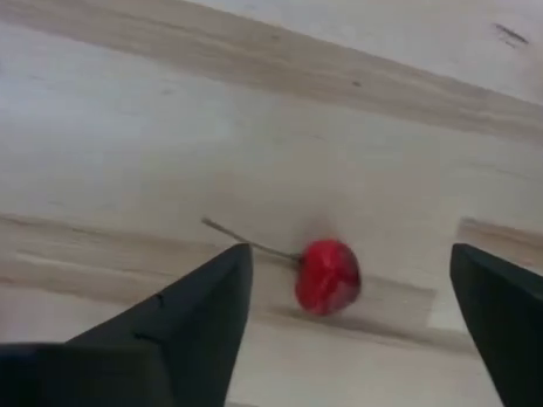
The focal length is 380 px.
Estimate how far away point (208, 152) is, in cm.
12.1
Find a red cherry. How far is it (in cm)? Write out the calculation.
Pixel: (329, 282)
Edge pixels: (327, 240), (327, 314)
Apparent span = 314 − 240 = 74 px
Physical span ≈ 2.4 cm
Distance = focal length × physical span / apparent span = 380 × 2.4 / 74 = 12.3 cm
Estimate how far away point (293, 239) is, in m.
0.130
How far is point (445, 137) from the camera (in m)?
0.129
